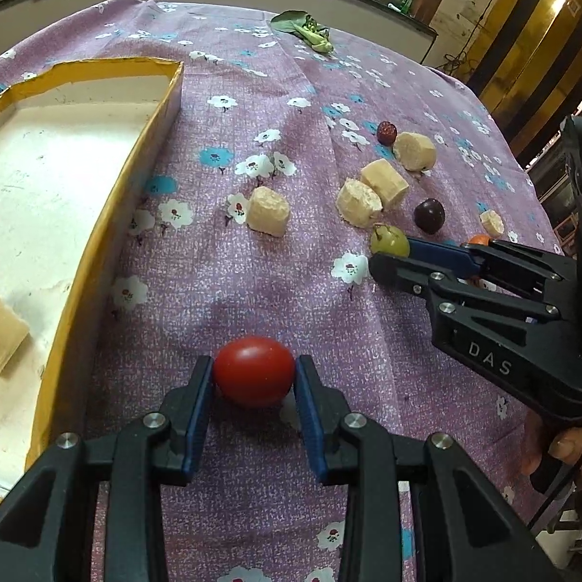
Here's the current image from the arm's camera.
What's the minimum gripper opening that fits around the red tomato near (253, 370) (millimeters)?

About 31 mm, judging by the image.

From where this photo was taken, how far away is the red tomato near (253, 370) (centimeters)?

About 10.7 cm.

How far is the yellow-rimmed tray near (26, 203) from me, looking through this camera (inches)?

Estimated at 5.7 in.

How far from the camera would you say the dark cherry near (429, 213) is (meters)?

Approximately 0.187 m.

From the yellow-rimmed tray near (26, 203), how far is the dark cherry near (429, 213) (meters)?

I get 0.282 m.

